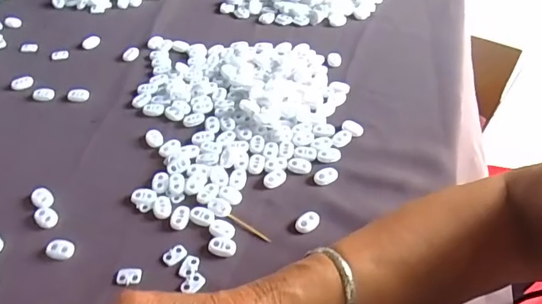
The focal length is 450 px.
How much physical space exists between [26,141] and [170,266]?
21.9cm

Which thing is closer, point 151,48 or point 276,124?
point 276,124

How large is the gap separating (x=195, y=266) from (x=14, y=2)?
20.93 inches

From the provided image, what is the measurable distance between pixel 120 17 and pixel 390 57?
373mm

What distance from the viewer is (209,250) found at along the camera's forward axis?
14.81 inches

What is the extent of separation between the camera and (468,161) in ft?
1.55

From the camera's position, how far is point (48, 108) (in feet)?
1.65

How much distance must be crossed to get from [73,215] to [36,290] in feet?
0.23

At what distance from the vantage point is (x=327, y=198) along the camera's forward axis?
414mm

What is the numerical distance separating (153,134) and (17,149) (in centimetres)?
13.5

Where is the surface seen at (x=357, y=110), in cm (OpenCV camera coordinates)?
(9.4, -4.5, 49.4)

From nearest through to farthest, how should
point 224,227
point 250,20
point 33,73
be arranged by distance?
point 224,227, point 33,73, point 250,20

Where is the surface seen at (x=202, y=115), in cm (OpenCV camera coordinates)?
(-7.3, -3.9, 48.6)

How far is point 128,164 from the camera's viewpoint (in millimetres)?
445

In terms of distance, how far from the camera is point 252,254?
0.37 m

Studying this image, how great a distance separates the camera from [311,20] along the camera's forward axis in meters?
0.62

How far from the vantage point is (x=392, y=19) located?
25.36 inches

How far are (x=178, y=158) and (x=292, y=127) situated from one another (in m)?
0.12

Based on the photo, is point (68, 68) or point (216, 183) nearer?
point (216, 183)

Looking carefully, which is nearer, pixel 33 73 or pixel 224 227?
pixel 224 227

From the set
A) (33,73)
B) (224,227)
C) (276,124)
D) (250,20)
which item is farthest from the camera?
(250,20)

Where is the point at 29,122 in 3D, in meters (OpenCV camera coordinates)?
(-0.260, -0.032, 0.487)

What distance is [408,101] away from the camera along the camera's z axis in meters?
0.52
